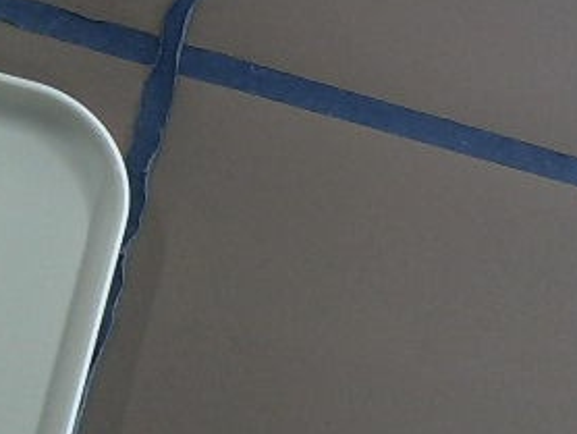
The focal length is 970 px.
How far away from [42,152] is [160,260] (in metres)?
0.05

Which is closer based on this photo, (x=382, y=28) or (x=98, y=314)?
(x=98, y=314)

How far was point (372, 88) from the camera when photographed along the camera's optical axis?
32.4cm

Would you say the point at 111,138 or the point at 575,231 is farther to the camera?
the point at 575,231

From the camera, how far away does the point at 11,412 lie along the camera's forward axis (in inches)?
11.82

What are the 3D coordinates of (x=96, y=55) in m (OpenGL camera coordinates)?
(-0.059, 0.050, -0.314)

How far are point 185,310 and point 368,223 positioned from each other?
0.213 feet

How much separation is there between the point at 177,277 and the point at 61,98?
6.4 cm

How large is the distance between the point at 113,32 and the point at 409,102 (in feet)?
0.32

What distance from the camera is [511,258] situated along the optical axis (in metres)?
0.33

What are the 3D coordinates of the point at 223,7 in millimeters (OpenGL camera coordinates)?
(-20, 67, -319)

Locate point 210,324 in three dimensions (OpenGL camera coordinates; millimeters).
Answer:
(-24, -34, -313)

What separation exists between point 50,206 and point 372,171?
3.96 inches

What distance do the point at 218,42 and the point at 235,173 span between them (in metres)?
0.04

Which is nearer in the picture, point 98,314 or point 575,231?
point 98,314

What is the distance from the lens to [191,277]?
313mm

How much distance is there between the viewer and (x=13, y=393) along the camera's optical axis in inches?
11.84

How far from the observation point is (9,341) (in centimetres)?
30.2

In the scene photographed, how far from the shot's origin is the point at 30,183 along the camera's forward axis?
1.003 feet

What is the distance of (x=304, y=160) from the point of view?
0.32m

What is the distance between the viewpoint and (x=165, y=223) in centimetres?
31.3
